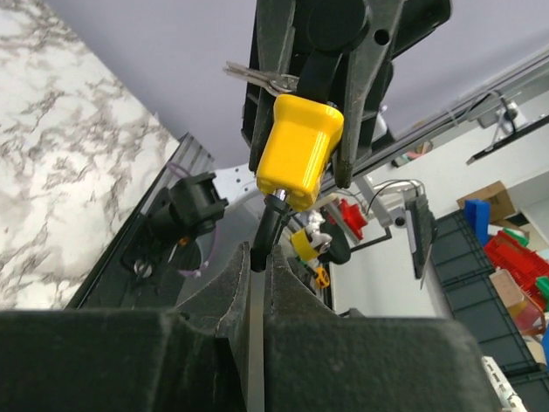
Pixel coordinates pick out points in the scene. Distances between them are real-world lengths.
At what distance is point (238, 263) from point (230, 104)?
2.278ft

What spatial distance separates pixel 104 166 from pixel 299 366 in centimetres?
61.1

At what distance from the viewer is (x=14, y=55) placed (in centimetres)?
52.1

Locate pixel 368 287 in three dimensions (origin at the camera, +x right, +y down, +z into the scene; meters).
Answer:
(0.759, 0.657, 2.739)

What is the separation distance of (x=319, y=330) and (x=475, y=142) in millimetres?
3525

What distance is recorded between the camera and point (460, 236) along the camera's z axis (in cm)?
243.8

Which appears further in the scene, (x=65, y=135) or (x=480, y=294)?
(x=480, y=294)

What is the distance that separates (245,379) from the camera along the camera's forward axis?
7.0cm

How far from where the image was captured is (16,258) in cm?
39.3

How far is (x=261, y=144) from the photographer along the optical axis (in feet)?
0.476

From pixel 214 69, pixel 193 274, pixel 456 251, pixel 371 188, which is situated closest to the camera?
pixel 193 274

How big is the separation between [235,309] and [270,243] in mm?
55

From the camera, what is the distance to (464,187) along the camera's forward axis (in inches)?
108.21

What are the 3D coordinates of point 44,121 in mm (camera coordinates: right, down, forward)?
(-345, -126, 511)

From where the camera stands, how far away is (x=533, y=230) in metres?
2.452

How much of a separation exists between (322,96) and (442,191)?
10.097 feet

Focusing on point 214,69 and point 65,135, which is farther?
point 214,69

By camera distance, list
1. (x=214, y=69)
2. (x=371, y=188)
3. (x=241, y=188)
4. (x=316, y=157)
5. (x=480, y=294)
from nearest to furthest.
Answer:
(x=316, y=157)
(x=241, y=188)
(x=214, y=69)
(x=371, y=188)
(x=480, y=294)

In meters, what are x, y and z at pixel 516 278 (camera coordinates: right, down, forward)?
(1.515, 0.451, 2.107)

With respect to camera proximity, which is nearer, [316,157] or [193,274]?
[316,157]

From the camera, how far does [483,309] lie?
2.030 meters

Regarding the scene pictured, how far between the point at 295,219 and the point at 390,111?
485mm

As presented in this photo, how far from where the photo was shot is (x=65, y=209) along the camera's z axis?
475 millimetres
